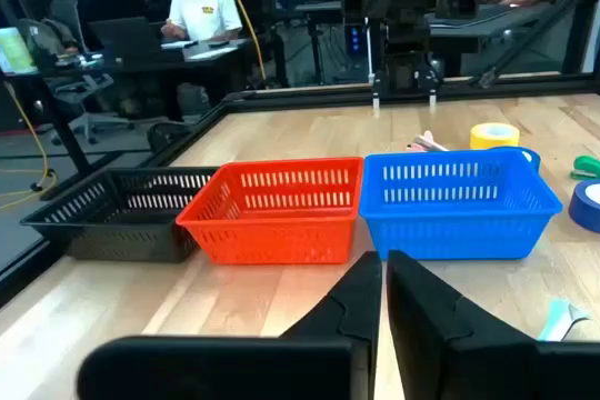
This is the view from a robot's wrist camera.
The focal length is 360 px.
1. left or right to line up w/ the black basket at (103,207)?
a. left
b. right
a
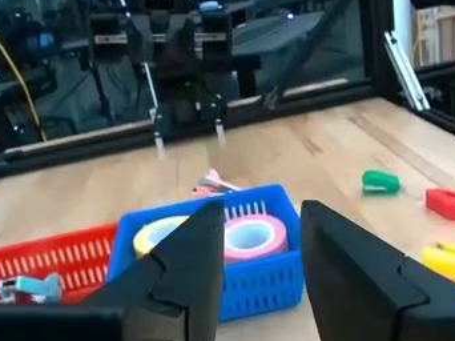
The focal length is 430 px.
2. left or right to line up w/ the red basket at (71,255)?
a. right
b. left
b
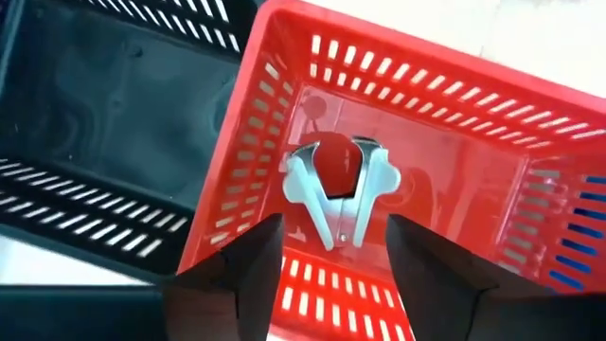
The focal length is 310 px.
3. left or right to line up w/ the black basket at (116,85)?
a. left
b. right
a
